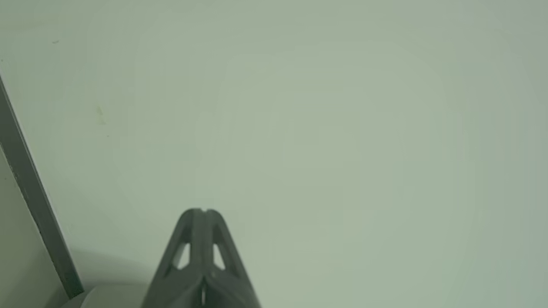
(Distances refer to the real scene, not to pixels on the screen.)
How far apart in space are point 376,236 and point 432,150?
167 millimetres

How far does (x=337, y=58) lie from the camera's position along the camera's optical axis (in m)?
0.58

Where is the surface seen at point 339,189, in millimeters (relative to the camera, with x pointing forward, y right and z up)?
(639, 106, -58)

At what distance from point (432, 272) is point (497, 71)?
0.34 metres

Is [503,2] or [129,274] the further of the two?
[129,274]

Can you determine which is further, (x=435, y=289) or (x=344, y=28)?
(x=435, y=289)

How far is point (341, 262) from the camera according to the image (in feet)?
2.28

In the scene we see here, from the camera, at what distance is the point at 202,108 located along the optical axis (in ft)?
2.03

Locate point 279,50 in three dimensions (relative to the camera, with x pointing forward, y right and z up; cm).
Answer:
(58.3, 0.5, 15.0)

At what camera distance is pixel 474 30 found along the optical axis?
0.56 meters

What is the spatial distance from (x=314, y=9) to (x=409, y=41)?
0.14 m

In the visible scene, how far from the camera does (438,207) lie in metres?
0.65

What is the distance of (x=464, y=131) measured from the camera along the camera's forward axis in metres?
0.60

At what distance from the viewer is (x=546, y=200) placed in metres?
0.65

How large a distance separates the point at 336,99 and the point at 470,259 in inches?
14.66

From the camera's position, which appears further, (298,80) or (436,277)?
(436,277)

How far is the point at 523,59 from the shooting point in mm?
574

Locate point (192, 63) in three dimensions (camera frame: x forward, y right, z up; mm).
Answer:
(590, -127, 141)

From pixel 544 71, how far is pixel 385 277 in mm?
388

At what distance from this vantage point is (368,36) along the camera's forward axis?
22.45 inches

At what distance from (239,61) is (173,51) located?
103mm
